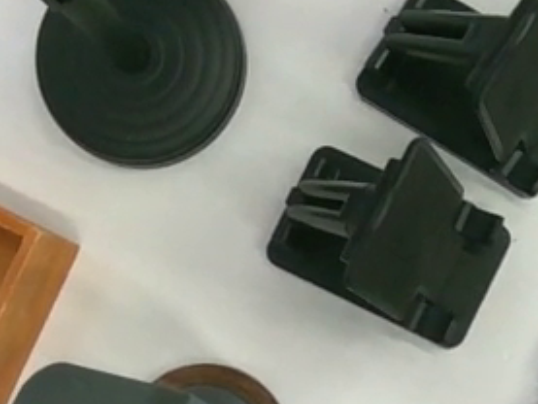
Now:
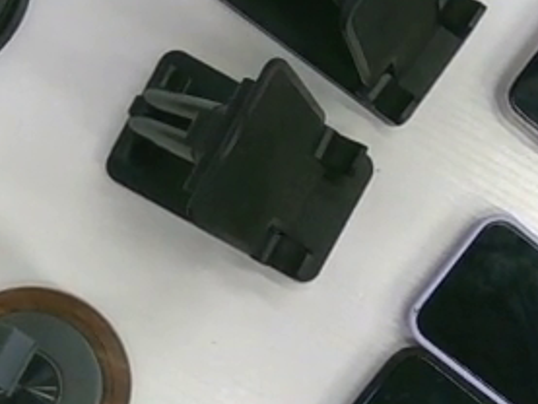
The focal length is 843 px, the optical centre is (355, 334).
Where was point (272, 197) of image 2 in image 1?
[418, 265]
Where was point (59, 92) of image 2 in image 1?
[225, 191]
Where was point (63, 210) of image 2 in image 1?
[229, 294]
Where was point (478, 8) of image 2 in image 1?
out of view
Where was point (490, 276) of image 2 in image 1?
out of view
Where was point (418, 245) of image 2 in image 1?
out of view
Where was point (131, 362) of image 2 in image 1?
out of view
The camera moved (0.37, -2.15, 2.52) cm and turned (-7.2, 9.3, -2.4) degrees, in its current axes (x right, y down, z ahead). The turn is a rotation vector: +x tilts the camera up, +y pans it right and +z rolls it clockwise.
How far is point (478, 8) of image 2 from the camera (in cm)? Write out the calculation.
Match in image 1: out of view, so can't triangulate
Estimated depth ≈ 39.3 cm
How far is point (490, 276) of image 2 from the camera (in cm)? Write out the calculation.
Match in image 1: out of view, so can't triangulate
Estimated depth ≈ 40.8 cm
